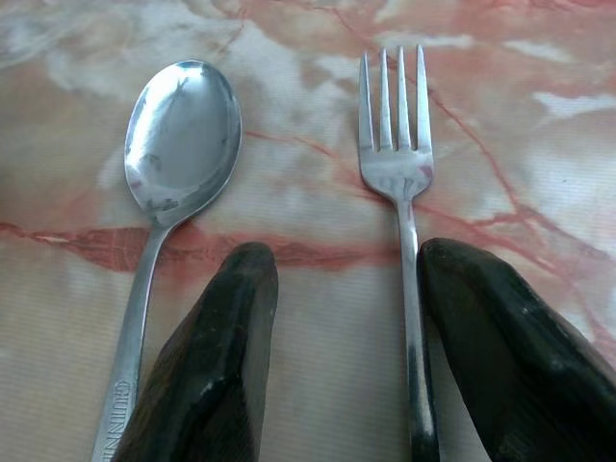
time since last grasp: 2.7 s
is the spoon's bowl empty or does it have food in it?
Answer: the spoon's bowl is empty.
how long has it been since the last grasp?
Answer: it's been 2.7 seconds since the last grasp.
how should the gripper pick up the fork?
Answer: grip it by the handle, avoiding the tines
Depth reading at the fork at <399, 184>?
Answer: 12.3 cm
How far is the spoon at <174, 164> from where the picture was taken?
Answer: 12.8 cm
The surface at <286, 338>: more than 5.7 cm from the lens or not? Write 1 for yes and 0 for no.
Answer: 1
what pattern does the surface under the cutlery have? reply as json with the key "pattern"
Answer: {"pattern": "marbled"}
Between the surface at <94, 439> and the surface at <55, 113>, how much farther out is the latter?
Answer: 6.6 cm
